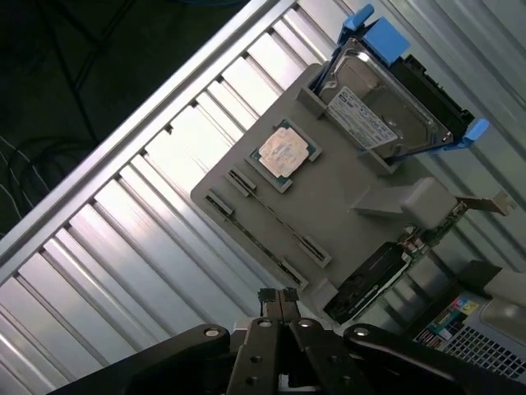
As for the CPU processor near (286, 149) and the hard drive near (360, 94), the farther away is the CPU processor.
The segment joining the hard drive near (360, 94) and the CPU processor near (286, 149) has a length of 0.11 meters.
